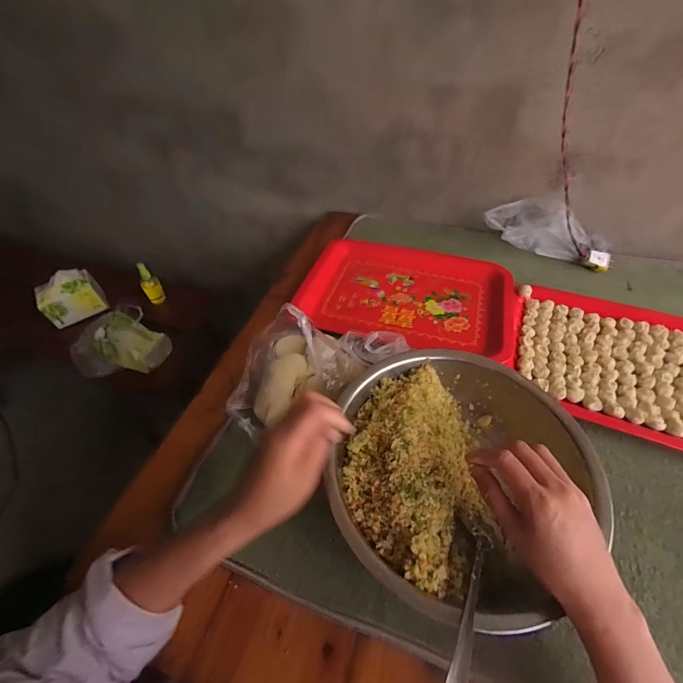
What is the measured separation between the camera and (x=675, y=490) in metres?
0.395

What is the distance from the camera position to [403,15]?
582 mm

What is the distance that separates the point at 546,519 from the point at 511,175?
2.218ft

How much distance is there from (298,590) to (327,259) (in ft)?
1.824

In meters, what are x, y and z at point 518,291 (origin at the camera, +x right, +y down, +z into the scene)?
(0.322, -0.091, 0.609)

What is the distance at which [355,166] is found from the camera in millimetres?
773

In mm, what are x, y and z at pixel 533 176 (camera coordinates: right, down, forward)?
(391, -337, 681)

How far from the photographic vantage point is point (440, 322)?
58.5cm

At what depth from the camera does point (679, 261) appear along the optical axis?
684 mm

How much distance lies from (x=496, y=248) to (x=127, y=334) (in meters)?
0.814

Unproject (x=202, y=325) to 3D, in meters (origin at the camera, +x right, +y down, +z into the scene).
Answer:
(-0.428, -0.050, 1.031)

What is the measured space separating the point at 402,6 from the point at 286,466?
0.757 m

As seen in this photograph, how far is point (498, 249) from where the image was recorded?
74.1 centimetres

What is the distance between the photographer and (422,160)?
72.1 centimetres

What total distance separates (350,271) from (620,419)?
0.492 metres

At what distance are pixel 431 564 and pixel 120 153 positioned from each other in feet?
3.958

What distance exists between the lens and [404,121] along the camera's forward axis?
68.9cm

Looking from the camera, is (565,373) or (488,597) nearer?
(488,597)

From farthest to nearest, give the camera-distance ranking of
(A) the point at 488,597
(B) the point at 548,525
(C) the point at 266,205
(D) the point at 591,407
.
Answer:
(C) the point at 266,205, (D) the point at 591,407, (A) the point at 488,597, (B) the point at 548,525

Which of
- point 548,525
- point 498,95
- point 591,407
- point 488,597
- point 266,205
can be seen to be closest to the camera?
point 548,525

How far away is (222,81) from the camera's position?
72.6cm

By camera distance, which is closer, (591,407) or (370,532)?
(370,532)

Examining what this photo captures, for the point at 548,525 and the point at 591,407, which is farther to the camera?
the point at 591,407
